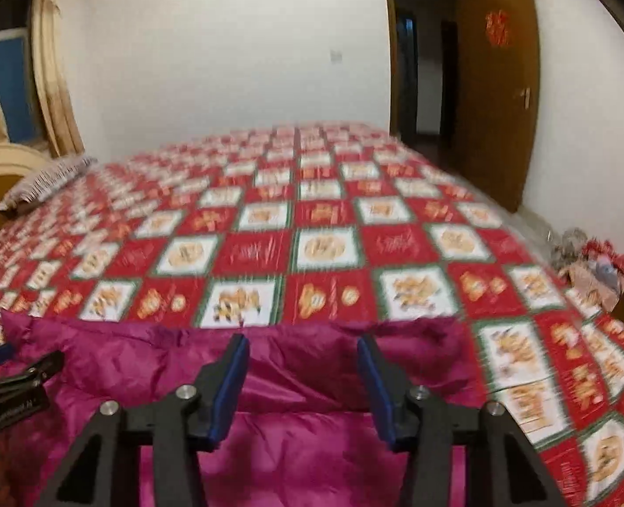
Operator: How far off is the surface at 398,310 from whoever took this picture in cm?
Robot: 25.2 cm.
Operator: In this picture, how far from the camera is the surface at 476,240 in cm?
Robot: 34.3 cm.
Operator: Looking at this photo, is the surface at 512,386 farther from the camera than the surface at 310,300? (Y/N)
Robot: N.
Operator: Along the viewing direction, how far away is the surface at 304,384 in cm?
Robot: 15.9 cm.
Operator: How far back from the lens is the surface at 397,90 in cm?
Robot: 176.9 cm.
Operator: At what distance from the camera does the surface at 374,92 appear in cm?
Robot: 176.7 cm.
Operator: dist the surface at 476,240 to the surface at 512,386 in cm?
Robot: 23.2 cm.
